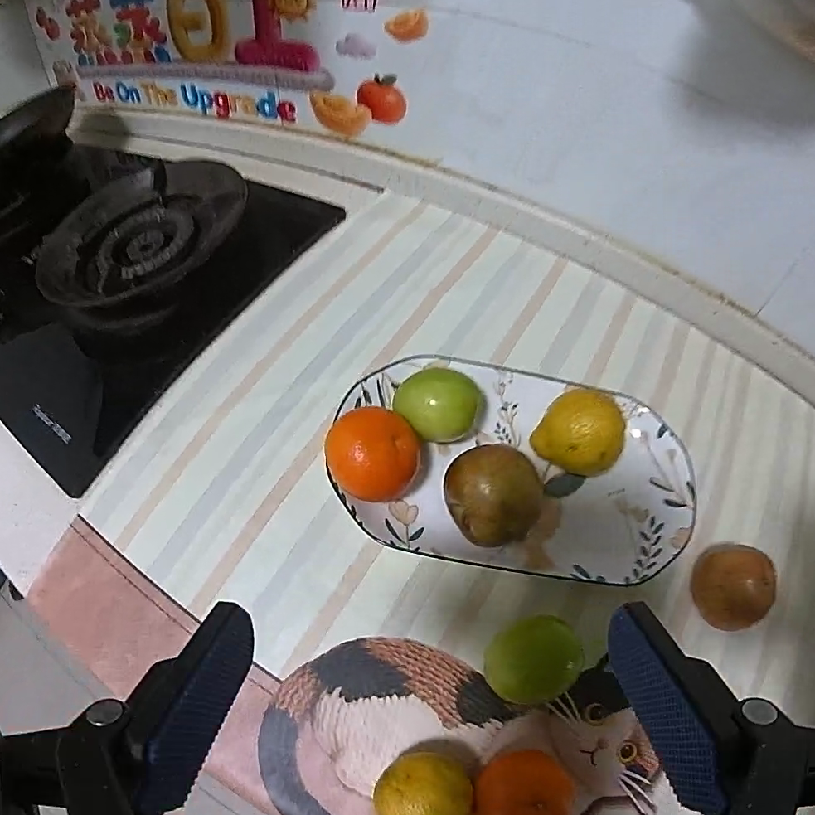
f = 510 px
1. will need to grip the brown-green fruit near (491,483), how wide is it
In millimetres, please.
61 millimetres
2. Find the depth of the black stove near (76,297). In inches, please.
15.4 inches
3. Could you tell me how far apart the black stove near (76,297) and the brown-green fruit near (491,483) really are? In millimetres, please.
430 millimetres
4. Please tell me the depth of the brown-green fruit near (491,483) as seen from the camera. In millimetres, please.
302 millimetres
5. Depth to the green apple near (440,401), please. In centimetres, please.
34.0 centimetres
